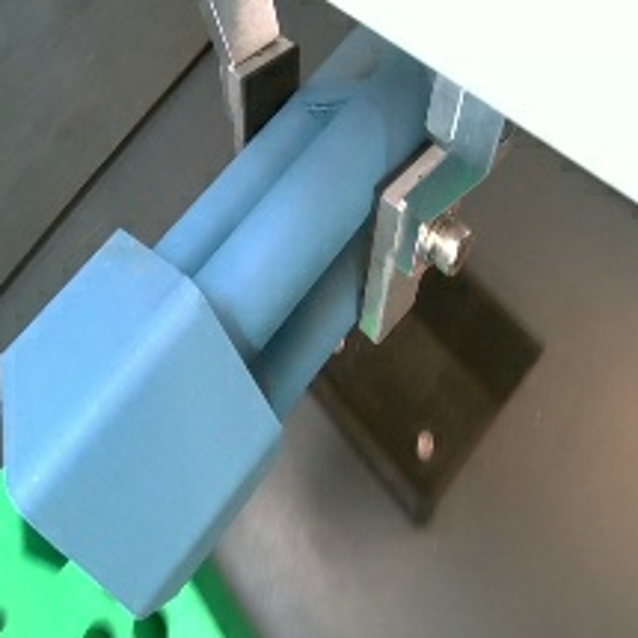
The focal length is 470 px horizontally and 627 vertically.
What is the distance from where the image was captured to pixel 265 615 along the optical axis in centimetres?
28.5

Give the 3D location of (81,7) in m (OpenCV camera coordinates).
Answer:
(-0.184, -0.182, 0.353)

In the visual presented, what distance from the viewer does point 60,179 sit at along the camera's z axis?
0.371 m

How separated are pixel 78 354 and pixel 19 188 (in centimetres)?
34.2

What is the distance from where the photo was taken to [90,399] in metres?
0.080

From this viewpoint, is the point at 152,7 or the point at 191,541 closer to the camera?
the point at 191,541

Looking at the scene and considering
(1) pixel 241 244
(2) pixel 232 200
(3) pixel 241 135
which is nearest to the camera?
(1) pixel 241 244

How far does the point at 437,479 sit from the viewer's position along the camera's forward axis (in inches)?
11.30

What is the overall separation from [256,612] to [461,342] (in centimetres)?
18.2

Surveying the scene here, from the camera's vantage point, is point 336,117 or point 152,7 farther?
point 152,7

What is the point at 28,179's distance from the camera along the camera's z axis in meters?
0.361

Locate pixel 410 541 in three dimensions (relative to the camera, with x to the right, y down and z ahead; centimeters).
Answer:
(5.7, 10.3, 28.7)

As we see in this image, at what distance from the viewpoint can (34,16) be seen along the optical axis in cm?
34.1

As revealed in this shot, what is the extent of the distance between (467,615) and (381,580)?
0.168 ft

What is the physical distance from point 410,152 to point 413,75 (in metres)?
0.016

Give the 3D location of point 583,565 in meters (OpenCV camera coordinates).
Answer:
(0.152, 0.107, 0.272)

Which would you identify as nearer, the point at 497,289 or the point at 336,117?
the point at 336,117

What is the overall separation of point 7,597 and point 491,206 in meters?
0.365

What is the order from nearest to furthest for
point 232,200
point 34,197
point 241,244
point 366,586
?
point 241,244 → point 232,200 → point 366,586 → point 34,197

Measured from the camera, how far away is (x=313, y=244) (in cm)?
11.1

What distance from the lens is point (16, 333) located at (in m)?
0.362

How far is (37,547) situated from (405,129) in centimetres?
28.9

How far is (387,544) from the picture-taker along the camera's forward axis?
0.944ft
